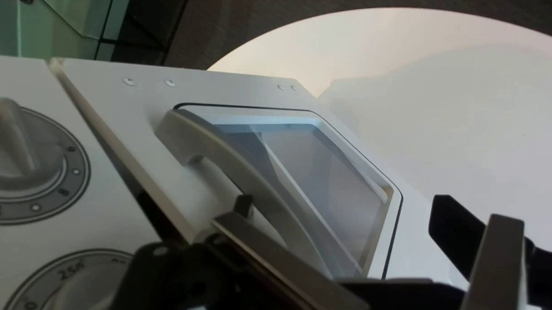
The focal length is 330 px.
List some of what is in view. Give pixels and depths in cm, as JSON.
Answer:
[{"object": "knobs", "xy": [23, 144], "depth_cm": 12.6}]

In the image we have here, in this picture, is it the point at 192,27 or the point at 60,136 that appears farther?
the point at 192,27

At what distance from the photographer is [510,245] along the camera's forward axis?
0.340 feet

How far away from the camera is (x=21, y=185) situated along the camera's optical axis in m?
0.124

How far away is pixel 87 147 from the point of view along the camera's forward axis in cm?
15.7

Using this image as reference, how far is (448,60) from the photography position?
39.6 cm

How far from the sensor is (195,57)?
1655 mm

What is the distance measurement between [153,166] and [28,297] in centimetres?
7.5

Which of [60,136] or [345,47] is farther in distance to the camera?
[345,47]

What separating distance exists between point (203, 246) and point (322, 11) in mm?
1348

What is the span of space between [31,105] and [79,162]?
34 mm

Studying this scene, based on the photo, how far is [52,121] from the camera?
15.2 centimetres

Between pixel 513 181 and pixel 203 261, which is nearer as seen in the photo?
pixel 203 261

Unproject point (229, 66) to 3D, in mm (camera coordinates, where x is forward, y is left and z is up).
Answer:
(529, 74, 141)

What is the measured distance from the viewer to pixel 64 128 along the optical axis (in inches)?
6.06

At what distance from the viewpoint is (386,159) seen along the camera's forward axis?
43.8cm

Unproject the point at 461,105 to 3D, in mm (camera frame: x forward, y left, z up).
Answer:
(392, -221, 59)

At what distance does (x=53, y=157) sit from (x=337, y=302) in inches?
4.99
